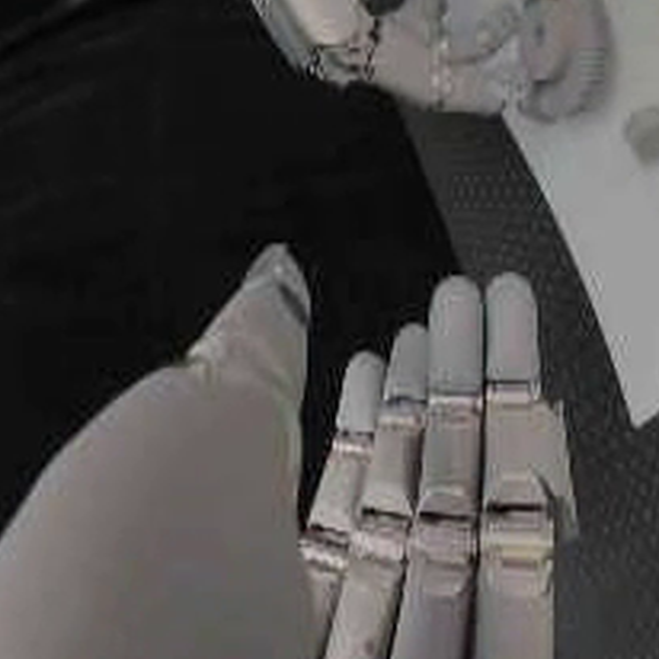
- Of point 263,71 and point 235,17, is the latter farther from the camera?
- Yes.
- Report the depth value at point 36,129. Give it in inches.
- 41.0 inches.
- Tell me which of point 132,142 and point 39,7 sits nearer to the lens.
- Point 132,142.
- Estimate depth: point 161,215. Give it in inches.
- 32.5 inches.
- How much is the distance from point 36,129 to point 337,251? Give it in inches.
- 37.4 inches.
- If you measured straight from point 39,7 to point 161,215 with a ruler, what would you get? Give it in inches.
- 47.0 inches.
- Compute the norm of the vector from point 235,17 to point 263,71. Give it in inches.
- 12.5 inches.
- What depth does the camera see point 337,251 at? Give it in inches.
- 29.9 inches.
